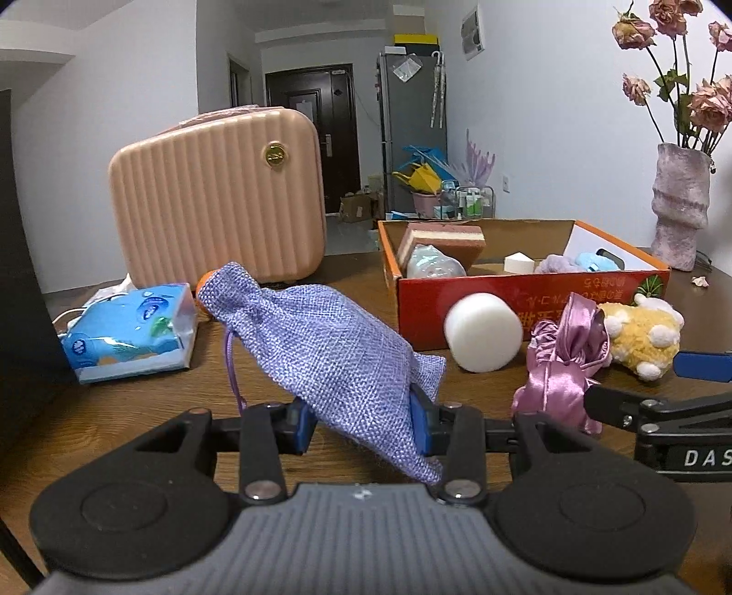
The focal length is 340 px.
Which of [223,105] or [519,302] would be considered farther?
[223,105]

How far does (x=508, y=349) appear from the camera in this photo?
260 mm

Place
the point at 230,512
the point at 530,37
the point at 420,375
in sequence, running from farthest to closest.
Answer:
the point at 530,37 > the point at 420,375 > the point at 230,512

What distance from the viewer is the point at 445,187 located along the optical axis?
2.204 metres

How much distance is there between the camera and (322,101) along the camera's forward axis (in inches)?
157.05

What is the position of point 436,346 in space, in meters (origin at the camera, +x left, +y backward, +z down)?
(-0.065, -0.303, 0.036)

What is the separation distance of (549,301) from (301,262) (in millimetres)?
302

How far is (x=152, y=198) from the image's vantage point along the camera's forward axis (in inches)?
14.90

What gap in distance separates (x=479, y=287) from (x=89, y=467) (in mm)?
278

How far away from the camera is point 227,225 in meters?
0.409

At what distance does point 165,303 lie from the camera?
0.298m

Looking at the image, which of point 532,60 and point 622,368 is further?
point 532,60

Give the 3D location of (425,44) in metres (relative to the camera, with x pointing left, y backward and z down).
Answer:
(-0.547, -2.370, -2.346)

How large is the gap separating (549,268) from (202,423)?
36.9 centimetres

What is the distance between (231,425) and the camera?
0.317 ft

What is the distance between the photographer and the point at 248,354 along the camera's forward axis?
31.8 cm

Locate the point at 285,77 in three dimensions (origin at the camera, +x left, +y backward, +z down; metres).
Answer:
(1.059, -3.789, -3.087)

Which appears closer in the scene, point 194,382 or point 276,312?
point 276,312

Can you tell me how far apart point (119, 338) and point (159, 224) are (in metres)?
0.201

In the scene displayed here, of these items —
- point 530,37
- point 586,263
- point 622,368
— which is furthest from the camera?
point 530,37

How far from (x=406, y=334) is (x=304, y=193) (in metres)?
0.225

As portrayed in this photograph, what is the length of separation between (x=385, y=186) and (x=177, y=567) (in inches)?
126.21

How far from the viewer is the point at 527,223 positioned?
0.477 metres
